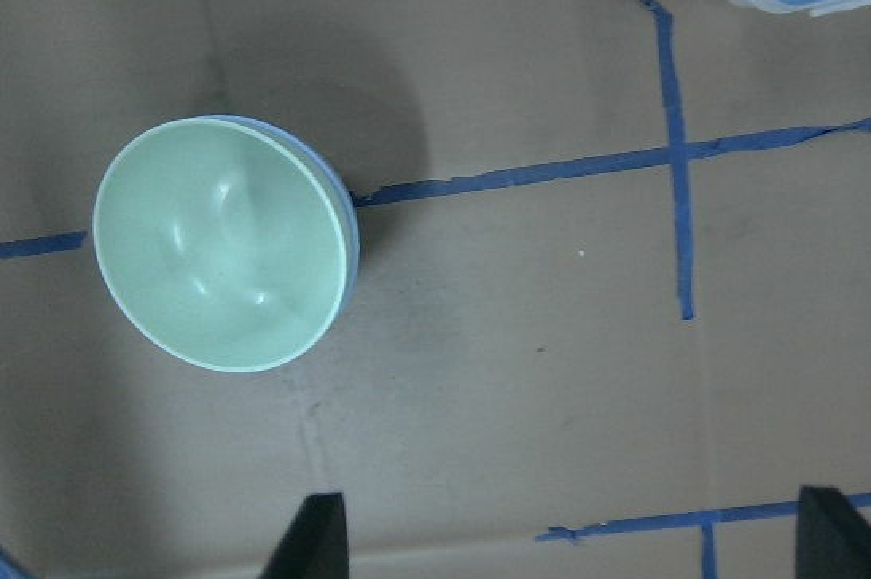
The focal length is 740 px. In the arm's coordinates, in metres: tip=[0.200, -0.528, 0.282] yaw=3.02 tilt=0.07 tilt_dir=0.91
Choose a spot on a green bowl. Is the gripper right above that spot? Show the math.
Green bowl: pixel (225, 225)
Going straight down, the gripper lands at: (552, 255)
Error right in the picture ≈ -0.189 m
Error up in the picture ≈ 0.023 m
Picture right, in the arm's axes = (cos(yaw), sin(yaw)) = (cos(3.02), sin(3.02)) = (-0.993, 0.121)
Picture up, in the arm's axes = (-sin(yaw), cos(yaw)) = (-0.121, -0.993)
Move = error right * picture right + error up * picture up = -0.189 * (-0.993, 0.121) + 0.023 * (-0.121, -0.993) = (0.185, -0.046) m
Target = tip + move = (0.200, -0.528) + (0.185, -0.046) = (0.385, -0.574) m
Distance to move = sqrt(0.185^2 + (-0.046)^2) = 0.191 m
Lined up (within 0.02 m)? 0.191 >= 0.02, so no
